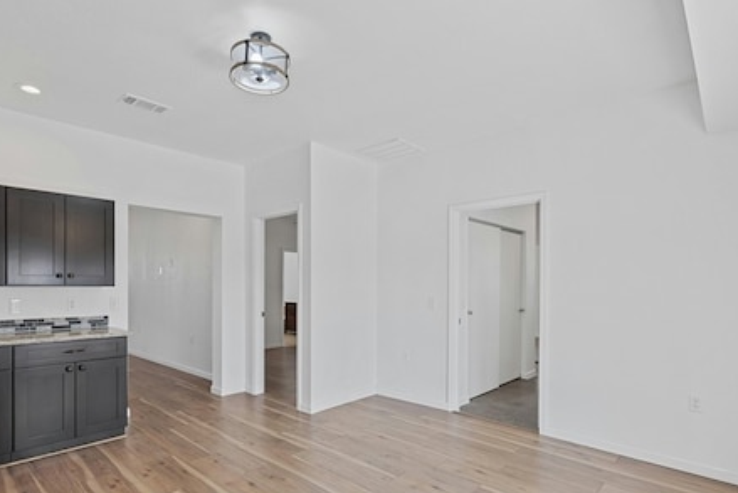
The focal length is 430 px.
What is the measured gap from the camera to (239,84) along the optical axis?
2.73 metres

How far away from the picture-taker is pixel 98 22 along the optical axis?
242cm

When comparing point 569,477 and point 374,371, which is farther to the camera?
point 374,371

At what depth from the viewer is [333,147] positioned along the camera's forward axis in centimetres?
465

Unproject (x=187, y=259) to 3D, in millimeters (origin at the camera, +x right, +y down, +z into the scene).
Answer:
(-2721, 222, 6255)

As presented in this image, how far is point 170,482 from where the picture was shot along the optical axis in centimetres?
267

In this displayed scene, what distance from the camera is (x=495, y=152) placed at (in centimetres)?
433

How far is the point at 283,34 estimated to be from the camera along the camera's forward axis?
8.51ft

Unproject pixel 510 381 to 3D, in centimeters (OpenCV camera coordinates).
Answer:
(186, 182, 576)

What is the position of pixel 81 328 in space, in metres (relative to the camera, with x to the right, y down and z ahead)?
(-2.64, 0.76, 3.71)

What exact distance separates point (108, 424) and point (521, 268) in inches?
206

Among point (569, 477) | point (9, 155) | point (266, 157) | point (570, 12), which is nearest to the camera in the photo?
point (570, 12)

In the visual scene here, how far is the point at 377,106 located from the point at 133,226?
5296 mm

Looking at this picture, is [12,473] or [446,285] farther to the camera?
[446,285]

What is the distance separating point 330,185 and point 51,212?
2561mm

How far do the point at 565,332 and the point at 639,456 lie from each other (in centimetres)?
104

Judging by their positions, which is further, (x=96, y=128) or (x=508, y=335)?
(x=508, y=335)

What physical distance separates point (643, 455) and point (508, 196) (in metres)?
2.36

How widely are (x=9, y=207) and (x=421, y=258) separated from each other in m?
3.76

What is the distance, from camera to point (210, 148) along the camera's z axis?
4617 mm

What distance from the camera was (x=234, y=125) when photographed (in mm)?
3970

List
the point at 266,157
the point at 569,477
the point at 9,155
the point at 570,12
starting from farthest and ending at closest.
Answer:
the point at 266,157
the point at 9,155
the point at 569,477
the point at 570,12

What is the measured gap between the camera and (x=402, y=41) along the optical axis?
2716 millimetres
